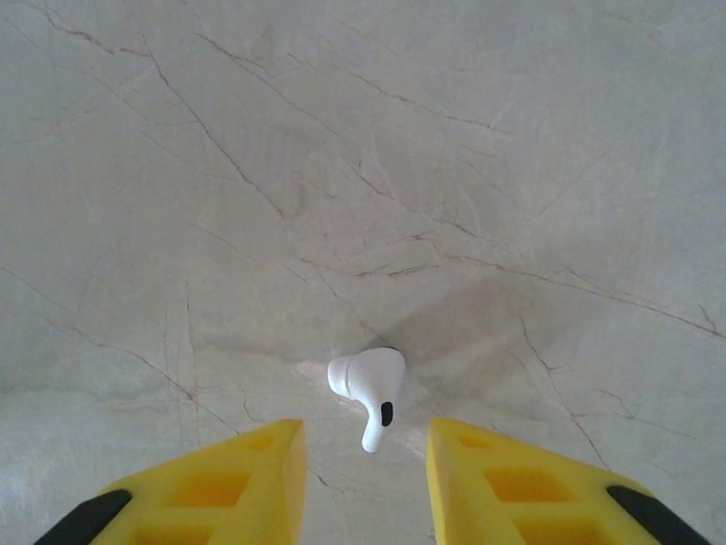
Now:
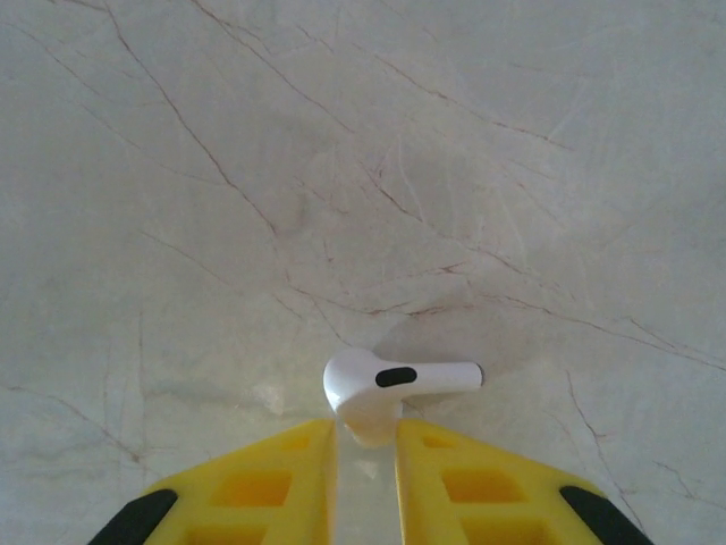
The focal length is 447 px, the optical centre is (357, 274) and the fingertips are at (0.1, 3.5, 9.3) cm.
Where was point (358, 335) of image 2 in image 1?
[351, 293]
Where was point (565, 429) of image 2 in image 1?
[522, 364]
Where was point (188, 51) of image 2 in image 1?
[210, 81]
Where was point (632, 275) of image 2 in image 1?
[568, 233]
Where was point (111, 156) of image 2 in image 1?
[159, 165]
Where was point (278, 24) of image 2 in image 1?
[275, 54]
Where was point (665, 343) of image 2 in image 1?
[601, 289]
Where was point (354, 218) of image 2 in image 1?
[342, 201]
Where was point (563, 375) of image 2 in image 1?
[516, 319]
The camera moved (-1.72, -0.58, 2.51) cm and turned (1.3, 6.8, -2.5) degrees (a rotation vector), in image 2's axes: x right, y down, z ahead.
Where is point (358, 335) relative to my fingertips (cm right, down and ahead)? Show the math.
In image 1: (351, 293)
Lens distortion: small
With the camera's turn undone = (351, 293) rotated by (-1.3, -6.8, 2.5) degrees = (297, 302)
Disparity in x = 297 - 358 = -61 px
Pixels from centre = 297 - 357 = -60 px
Depth = (focal length * move right - pixels from centre * move ahead) / disparity = (447 * (-1.72) - (-60) * 2.51) / (-61) = (-768.84 - (-150.6)) / (-61) = -618.24 / (-61) = 10.1 cm
Right of the camera = (x - centre x) * depth / focal length = (358 - 357) * 10.1 / 447 = 0.0 cm
Down from the camera = (y - centre y) * depth / focal length = (335 - 274) * 10.1 / 447 = 1.4 cm
From the fingertips = (right, down, depth) - fingertips = (0.0, 1.4, 10.1) - (0.1, 3.5, 9.3) = (-0.1, -2.1, 0.8) cm
Would closing now pinch that exact spot? no
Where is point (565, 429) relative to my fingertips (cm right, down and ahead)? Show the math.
In image 1: (522, 364)
Lens distortion: small
With the camera's turn undone = (522, 364) rotated by (-1.3, -6.8, 2.5) degrees = (461, 377)
Disparity in x = 461 - 565 = -104 px
Pixels from centre = 461 - 357 = 104 px
Depth = (focal length * move right - pixels from centre * move ahead) / disparity = (447 * (-1.72) - 104 * 2.51) / (-104) = (-768.84 - 261.04) / (-104) = -1029.88 / (-104) = 9.9 cm
Right of the camera = (x - centre x) * depth / focal length = (565 - 357) * 9.9 / 447 = 4.6 cm
Down from the camera = (y - centre y) * depth / focal length = (429 - 274) * 9.9 / 447 = 3.4 cm
From the fingertips = (right, down, depth) - fingertips = (4.6, 3.4, 9.9) - (0.1, 3.5, 9.3) = (4.5, -0.1, 0.6) cm
Would closing now pinch that exact spot? maybe
